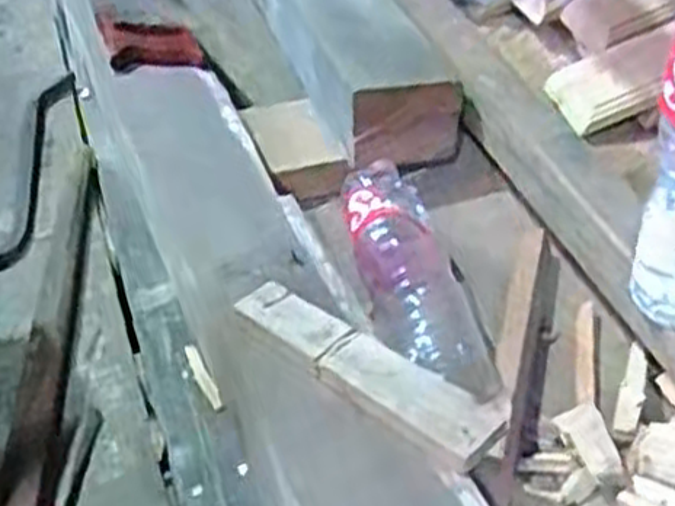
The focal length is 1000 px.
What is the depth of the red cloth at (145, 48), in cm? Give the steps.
Endpoints: (105, 45), (200, 46)
Physical span ≈ 10.7 cm
Span in the image = √((200 - 105)² + (46 - 45)²) = 95 px
Depth = focal length · physical span / span in the image = 1000 · 10.7 / 95 = 112.6 cm
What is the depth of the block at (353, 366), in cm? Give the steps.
Endpoints: (234, 307), (500, 437)
Physical span ≈ 21.7 cm
Span in the image = √((500 - 234)² + (437 - 307)²) = 296 px
Depth = focal length · physical span / span in the image = 1000 · 21.7 / 296 = 73.3 cm
